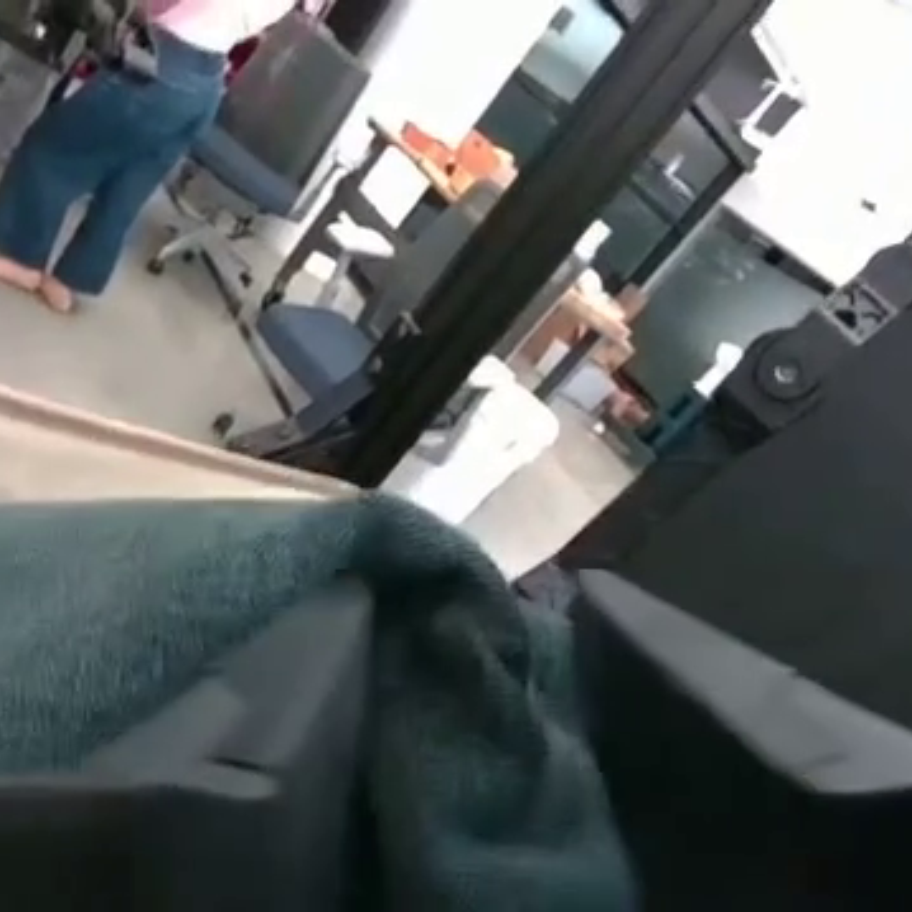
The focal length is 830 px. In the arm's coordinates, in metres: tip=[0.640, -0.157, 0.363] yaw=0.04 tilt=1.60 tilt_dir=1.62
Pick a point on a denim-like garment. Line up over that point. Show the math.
Denim-like garment: pixel (438, 633)
Spot straight below the gripper: (460, 608)
Gap right in the picture ~ -0.002 m
Gap up in the picture ~ -0.007 m
Picture right, in the arm's axes = (cos(yaw), sin(yaw)) = (cos(0.04), sin(0.04)) = (0.999, 0.040)
Picture up, in the arm's axes = (-sin(yaw), cos(yaw)) = (-0.040, 0.999)
Move = gap right * picture right + gap up * picture up = -0.002 * (0.999, 0.040) + (-0.007) * (-0.040, 0.999) = (-0.002, -0.007) m
Goal = tip + move = (0.640, -0.157) + (-0.002, -0.007) = (0.638, -0.164) m
Length of the move = sqrt((-0.002)**2 + (-0.007)**2) = 0.007 m
Already lined up (within 0.02 m)? 0.007 < 0.02, so yes
